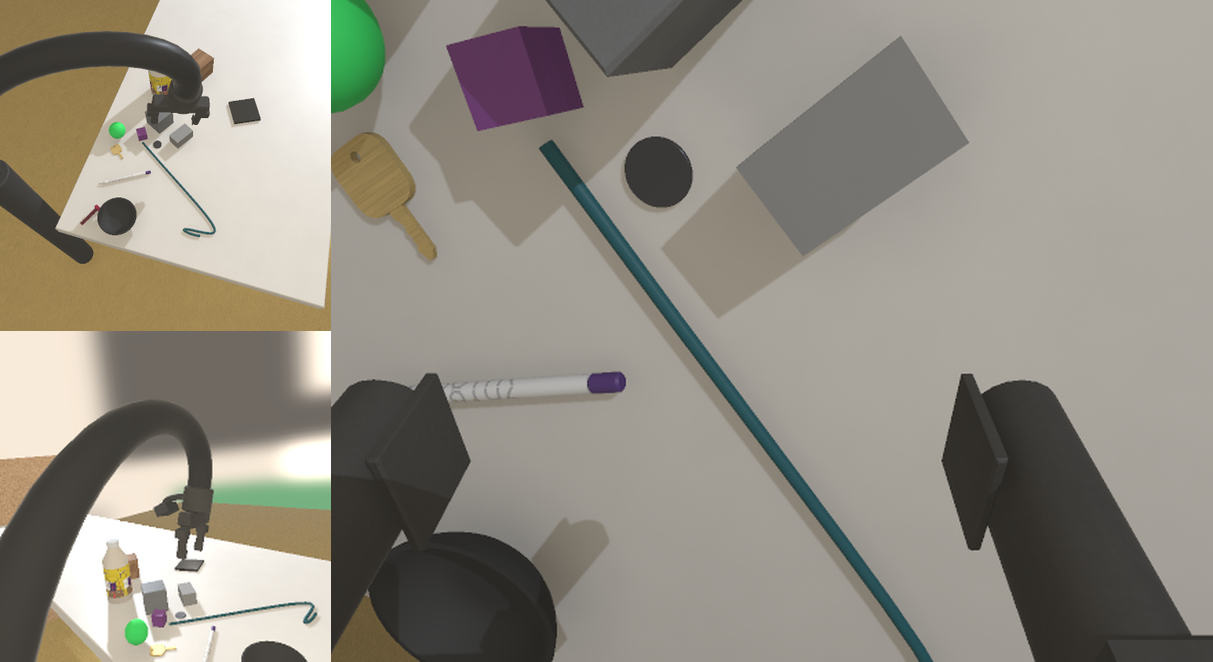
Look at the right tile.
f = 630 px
Could you estimate how far the bowl is from the camera? In m, please. Digits only.
Answer: 0.308
how far left-right is the cube near x=514, y=75 relative to the hand
In m, please. Digits only. Positive means right.
Answer: -0.061
Tell me which way, left or right, the TCP should go for the pen.
Answer: left
What's the approach distance from the fingertips to the pen? In m, please. Digits only.
Answer: 0.113
